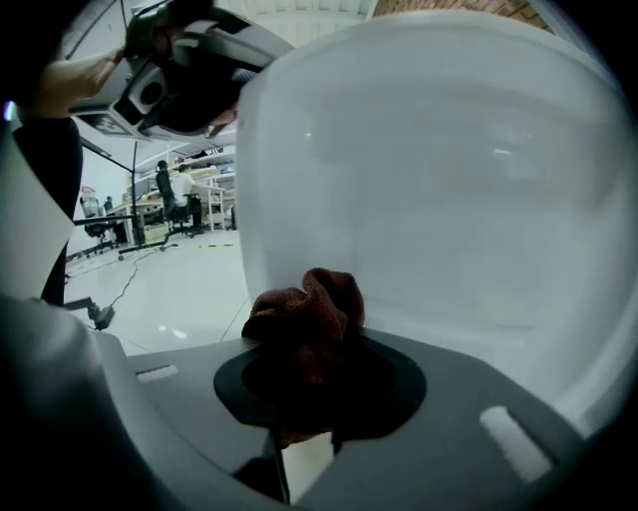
Operator: How far is the surface at <219, 215> to the surface at <205, 179> in feet? Leave out the unit.
Robot: 2.4
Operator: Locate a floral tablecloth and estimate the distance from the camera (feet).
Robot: Floral tablecloth not visible
Operator: Give me the depth of the surface at <222, 173>. Give it in feet. Leave out the unit.
Robot: 7.6
Operator: Do you have the crumpled dark red cloth in sight?
Robot: Yes
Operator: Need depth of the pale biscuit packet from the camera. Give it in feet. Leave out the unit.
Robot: No pale biscuit packet visible
